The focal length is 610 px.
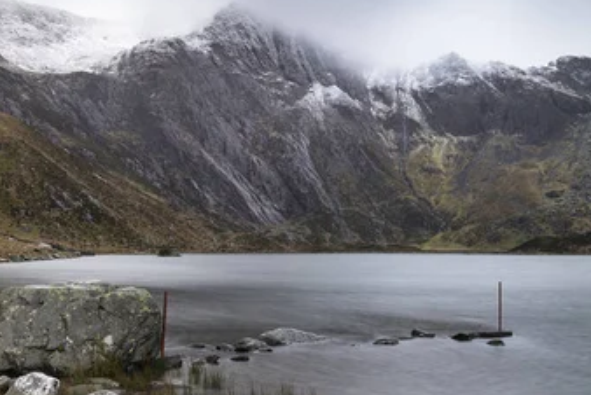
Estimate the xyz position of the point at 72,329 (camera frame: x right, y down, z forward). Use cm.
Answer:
(-747, 445, 1951)

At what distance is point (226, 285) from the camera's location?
7301 centimetres

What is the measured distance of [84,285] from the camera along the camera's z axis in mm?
20789

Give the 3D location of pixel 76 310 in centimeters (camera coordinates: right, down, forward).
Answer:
(-743, 384, 1975)

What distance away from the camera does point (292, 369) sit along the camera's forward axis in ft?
80.0

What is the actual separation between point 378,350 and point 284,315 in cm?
1595

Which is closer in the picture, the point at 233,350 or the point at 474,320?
the point at 233,350

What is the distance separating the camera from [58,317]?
63.7 ft

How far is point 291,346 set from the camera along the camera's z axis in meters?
30.4

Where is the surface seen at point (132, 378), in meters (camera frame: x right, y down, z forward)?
(-5.46, 6.07, 19.52)

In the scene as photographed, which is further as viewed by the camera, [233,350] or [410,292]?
[410,292]

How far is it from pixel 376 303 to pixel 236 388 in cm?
3862

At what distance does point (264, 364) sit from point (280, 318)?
17.7 meters

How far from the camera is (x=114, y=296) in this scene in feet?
67.9

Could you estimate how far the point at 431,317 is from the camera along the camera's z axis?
1829 inches

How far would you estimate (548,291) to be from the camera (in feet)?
244

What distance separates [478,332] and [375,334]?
6161mm

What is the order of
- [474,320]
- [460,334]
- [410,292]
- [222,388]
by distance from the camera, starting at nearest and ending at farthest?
1. [222,388]
2. [460,334]
3. [474,320]
4. [410,292]

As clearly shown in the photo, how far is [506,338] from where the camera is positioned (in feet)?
119

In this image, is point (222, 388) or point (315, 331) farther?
point (315, 331)

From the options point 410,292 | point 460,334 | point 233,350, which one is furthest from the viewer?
point 410,292

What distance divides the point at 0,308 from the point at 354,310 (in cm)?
3501

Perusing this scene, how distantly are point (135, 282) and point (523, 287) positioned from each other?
48.9 meters
